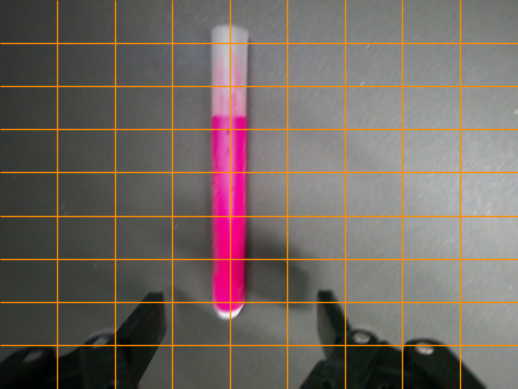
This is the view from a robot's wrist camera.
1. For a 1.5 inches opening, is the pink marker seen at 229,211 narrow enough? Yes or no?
yes
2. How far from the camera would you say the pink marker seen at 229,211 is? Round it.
approximately 6 inches
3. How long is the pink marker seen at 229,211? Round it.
approximately 5 inches
